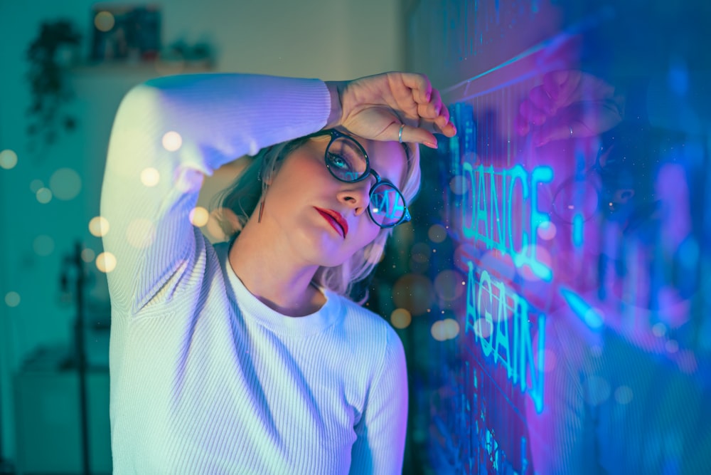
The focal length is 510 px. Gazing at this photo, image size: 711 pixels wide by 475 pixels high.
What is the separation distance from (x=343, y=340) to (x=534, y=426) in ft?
1.00

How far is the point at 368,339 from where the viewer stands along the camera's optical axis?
0.75 m

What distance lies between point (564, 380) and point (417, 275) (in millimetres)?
269

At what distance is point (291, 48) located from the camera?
0.77 metres

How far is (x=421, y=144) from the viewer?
0.62 m

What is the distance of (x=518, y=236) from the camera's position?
19.9 inches

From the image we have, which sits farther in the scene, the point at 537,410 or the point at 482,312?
the point at 482,312

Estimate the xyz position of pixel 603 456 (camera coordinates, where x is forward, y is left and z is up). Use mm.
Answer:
(410, -199, -175)

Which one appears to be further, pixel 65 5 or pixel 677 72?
pixel 65 5

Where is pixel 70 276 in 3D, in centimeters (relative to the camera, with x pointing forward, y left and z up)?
(167, 93, -13)

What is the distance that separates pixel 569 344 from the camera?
1.46 feet

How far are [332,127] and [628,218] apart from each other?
0.35 m

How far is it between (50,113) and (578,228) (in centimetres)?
166

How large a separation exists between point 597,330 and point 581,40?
23 centimetres

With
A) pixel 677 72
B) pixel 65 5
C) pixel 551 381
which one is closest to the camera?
pixel 677 72

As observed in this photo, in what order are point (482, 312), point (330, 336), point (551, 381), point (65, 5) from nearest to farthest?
point (551, 381)
point (482, 312)
point (330, 336)
point (65, 5)

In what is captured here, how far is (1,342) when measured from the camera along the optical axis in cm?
170

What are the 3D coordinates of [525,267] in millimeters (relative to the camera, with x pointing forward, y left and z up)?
(500, -166, -29)

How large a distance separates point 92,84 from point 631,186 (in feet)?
4.54

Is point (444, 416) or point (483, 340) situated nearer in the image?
point (483, 340)

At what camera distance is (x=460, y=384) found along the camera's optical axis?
2.17 feet

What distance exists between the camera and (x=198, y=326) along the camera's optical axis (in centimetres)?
63

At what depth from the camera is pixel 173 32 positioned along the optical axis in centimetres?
99
